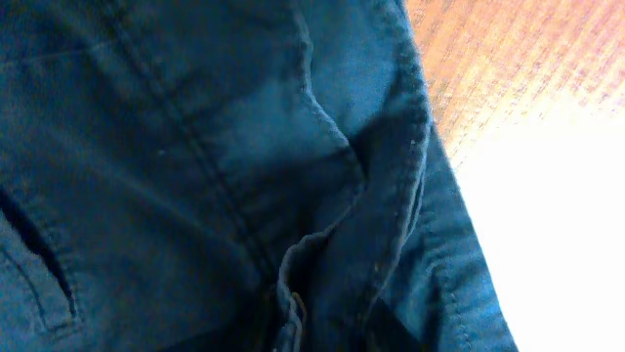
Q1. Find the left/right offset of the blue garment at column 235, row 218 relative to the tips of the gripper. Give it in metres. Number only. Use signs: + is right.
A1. -0.024

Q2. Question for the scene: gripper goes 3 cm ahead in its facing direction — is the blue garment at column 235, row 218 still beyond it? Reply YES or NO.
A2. NO

